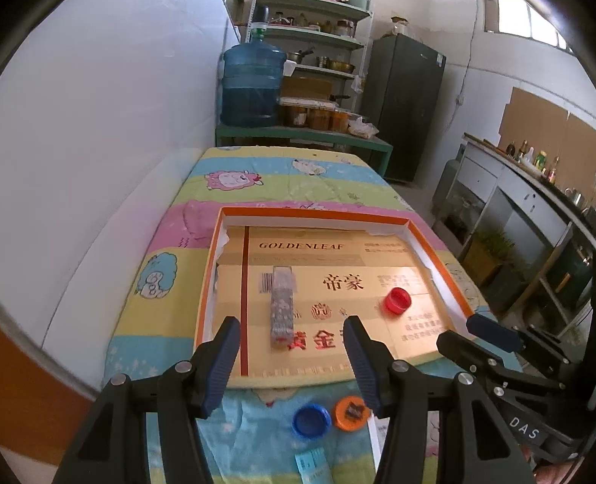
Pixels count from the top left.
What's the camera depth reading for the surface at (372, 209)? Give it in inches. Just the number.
17.1
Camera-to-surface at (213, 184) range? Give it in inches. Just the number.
17.1
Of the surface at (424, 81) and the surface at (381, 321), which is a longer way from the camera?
surface at (424, 81)
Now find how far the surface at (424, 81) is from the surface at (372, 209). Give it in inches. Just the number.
78.7
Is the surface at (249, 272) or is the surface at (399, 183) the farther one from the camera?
surface at (399, 183)
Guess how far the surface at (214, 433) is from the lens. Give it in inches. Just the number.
4.8
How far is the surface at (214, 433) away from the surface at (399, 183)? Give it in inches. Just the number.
95.9
